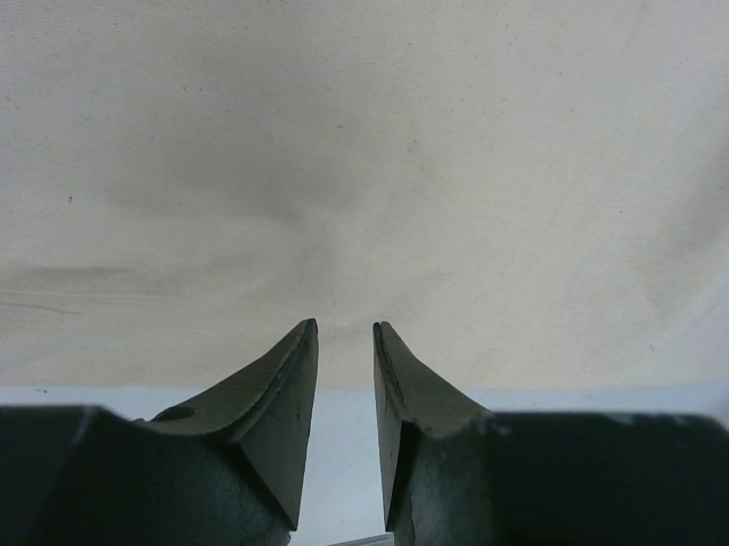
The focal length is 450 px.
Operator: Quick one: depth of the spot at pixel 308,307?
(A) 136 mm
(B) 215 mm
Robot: B
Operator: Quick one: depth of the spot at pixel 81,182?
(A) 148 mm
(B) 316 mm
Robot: A
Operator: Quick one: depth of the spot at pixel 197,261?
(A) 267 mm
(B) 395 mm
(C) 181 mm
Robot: C
